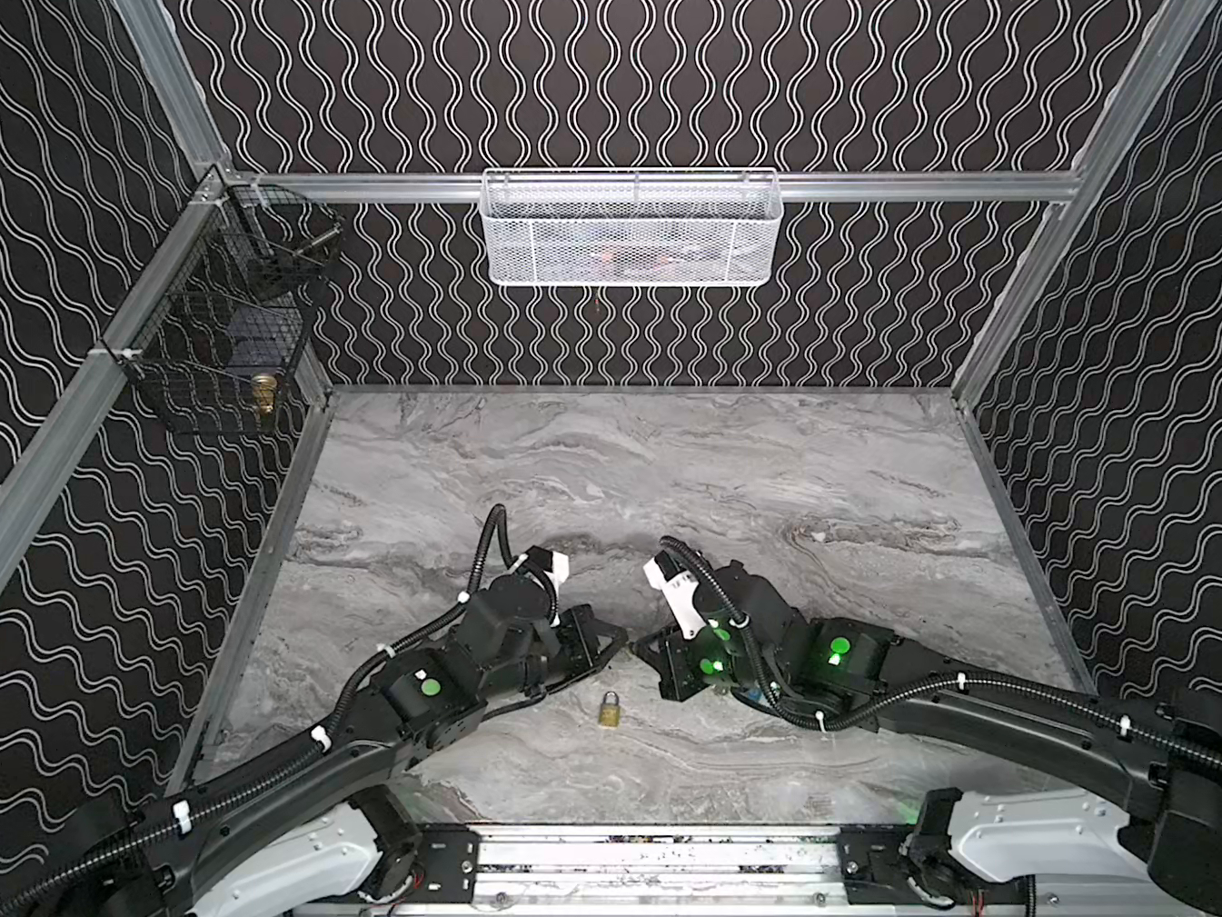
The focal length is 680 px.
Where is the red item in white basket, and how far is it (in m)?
(610, 254), 0.973 m
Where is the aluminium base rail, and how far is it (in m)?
(571, 872), 0.768 m
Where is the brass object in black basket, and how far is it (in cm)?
(263, 383), 82.4 cm
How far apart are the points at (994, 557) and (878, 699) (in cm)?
61.4
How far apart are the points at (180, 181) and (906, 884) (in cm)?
121.4
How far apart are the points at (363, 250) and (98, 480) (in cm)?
50.5
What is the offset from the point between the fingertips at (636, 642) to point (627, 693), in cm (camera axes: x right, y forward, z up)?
-0.7, 11.7, -9.7
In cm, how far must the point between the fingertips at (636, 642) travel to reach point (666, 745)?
17.4
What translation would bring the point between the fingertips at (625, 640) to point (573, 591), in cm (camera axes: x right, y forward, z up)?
-6.9, 21.0, 1.5
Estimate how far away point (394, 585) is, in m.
0.978
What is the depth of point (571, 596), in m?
0.970
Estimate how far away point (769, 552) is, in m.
1.019
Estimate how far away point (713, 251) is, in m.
0.970
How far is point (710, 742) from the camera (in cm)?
84.5
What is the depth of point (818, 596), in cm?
97.1
